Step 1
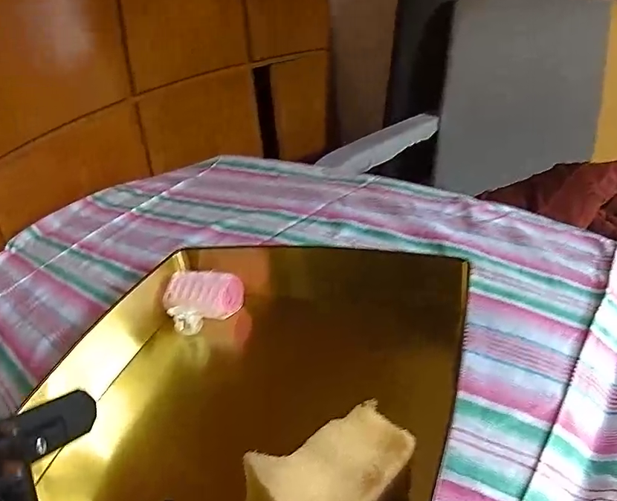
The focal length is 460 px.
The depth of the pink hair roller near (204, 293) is 0.397 m.
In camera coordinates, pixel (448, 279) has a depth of 0.345 m.
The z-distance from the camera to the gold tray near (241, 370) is 0.338 m.
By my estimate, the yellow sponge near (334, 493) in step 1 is 0.175 m from the camera.
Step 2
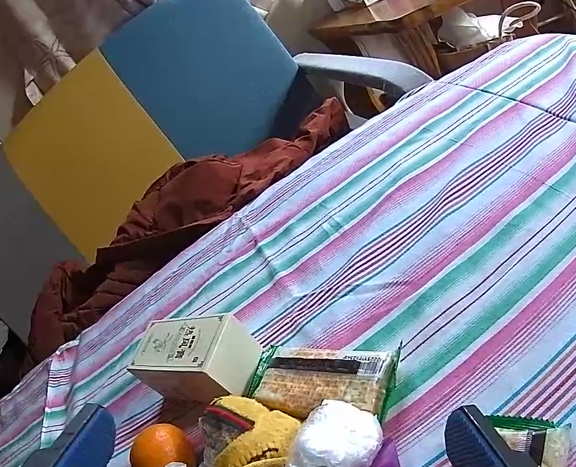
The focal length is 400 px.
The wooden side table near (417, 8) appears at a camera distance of 0.783 m.
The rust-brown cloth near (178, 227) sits 0.597 m from the camera.
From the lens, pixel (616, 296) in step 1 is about 0.354 m away.
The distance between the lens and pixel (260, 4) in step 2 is 1.066 m.
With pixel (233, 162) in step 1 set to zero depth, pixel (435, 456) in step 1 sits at -0.608 m.
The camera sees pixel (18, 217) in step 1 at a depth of 0.795 m.
